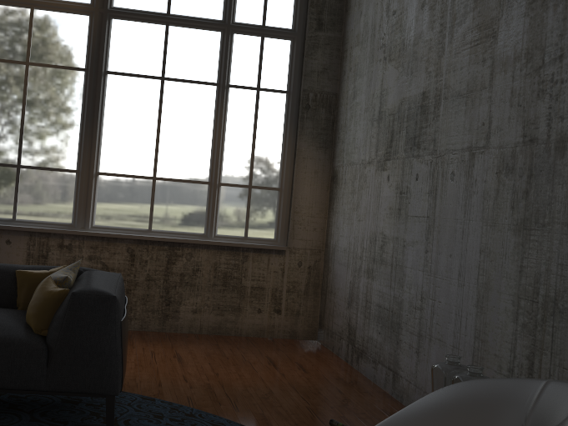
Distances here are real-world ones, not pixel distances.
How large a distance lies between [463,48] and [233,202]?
3.36 meters

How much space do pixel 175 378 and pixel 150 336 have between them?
64.9 inches

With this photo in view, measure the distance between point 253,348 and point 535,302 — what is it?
3.63m

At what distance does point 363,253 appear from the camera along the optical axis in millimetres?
6715

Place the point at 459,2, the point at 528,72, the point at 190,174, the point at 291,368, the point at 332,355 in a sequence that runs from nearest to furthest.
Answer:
1. the point at 528,72
2. the point at 459,2
3. the point at 291,368
4. the point at 332,355
5. the point at 190,174

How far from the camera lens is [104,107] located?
24.4 feet

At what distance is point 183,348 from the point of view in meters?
6.86

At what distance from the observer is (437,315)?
5.13m

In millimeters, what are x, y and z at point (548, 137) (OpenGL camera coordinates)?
(1397, 399, -3998)

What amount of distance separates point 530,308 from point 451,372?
2.12 feet

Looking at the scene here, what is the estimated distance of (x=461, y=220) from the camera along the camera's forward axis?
489 cm

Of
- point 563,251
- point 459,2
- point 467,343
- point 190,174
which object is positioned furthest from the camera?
point 190,174

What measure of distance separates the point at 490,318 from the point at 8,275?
3.09 m

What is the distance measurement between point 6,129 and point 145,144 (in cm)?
139

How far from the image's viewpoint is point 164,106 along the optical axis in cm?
757

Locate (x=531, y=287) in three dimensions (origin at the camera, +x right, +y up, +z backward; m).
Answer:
(1.32, -0.40, -4.04)

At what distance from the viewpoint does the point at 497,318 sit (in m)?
4.36

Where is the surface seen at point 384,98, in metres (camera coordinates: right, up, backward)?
(0.88, 1.00, -6.48)

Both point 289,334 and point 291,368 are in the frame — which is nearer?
point 291,368

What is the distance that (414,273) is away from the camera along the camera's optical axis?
18.3 ft

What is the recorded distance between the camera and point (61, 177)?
736 centimetres

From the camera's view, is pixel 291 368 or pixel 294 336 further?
pixel 294 336

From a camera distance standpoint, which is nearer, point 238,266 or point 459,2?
point 459,2
